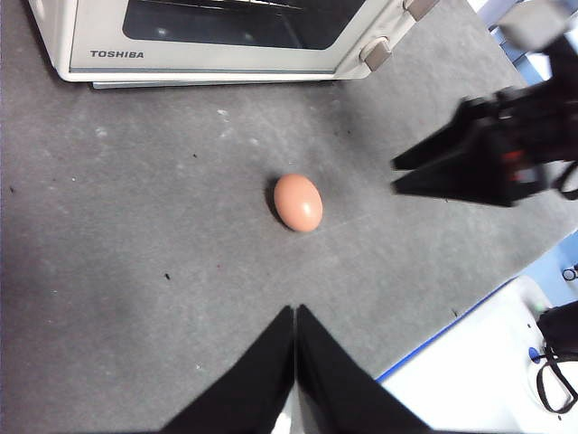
How far from the camera would you say point <257, 59> is, in inches? Reply in plain English.
=> Around 16.1 inches.
How much distance separates the camera from the oven near <227, 61>, in inches? Reply in plain English.
=> Roughly 15.3 inches from the viewpoint.
What is the Euclidean distance between point <406, 239> and point <177, 145>, in inches? Reply in plain English.
=> Roughly 10.9 inches.
Please tell me the depth of the egg as seen from the camera. Give it in inches. Reply in plain English.
=> Roughly 14.9 inches.
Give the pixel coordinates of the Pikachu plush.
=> I don't see a Pikachu plush.
